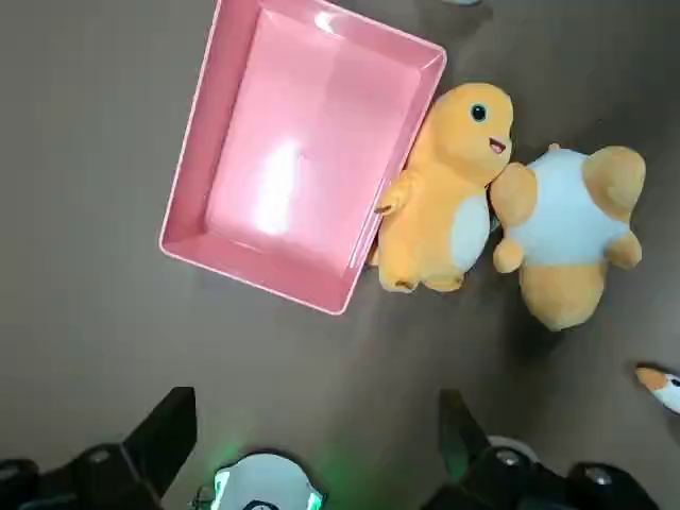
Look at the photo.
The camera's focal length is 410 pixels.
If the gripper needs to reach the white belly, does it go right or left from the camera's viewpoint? right
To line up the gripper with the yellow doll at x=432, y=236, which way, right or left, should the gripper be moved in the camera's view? right
